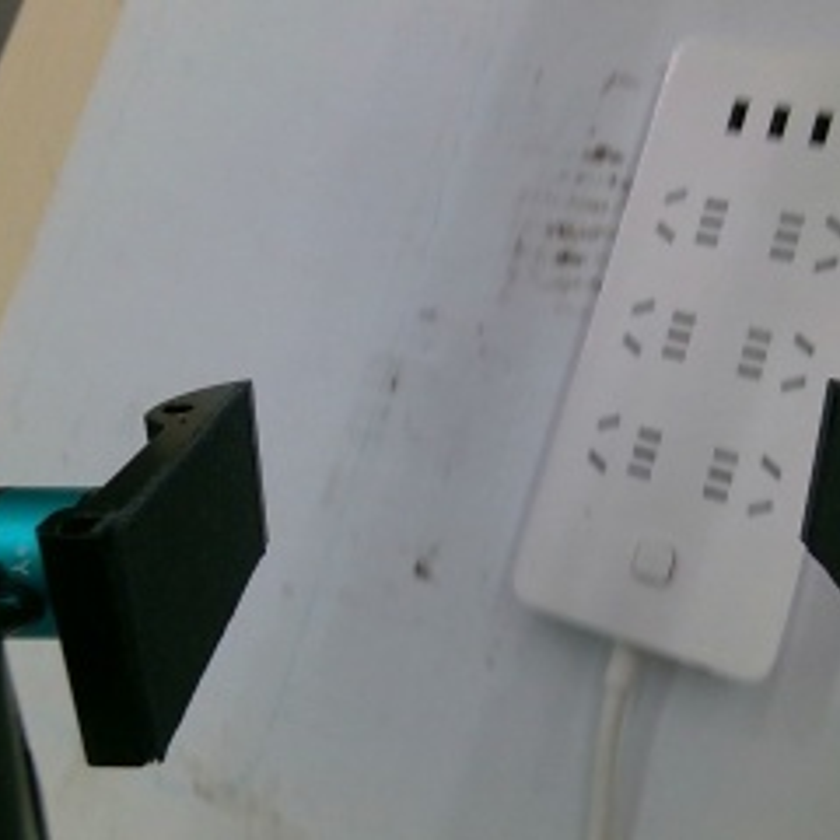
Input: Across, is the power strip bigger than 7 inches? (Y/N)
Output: N
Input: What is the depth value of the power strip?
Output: Around 9.7 inches
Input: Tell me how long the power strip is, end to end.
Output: Around 8.3 inches
